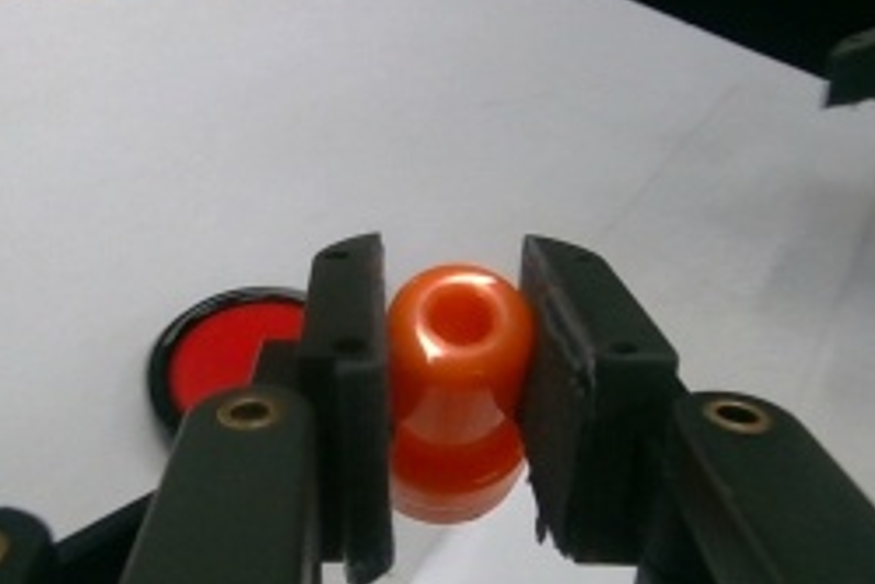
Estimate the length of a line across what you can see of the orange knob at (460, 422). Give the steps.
Actual size: about 3.6 cm
Edge pixels: (460, 267), (460, 519)
Size in the image = 519 - 267 = 252 px
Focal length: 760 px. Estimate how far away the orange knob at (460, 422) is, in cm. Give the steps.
Depth = focal length * actual size / size in the image = 760 * 3.6 / 252 = 10.9 cm
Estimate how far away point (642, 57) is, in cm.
42.7
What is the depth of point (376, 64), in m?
0.368
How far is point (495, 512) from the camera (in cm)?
21.1
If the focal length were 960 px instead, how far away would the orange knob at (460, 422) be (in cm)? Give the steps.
Depth = focal length * actual size / size in the image = 960 * 3.6 / 252 = 13.7 cm
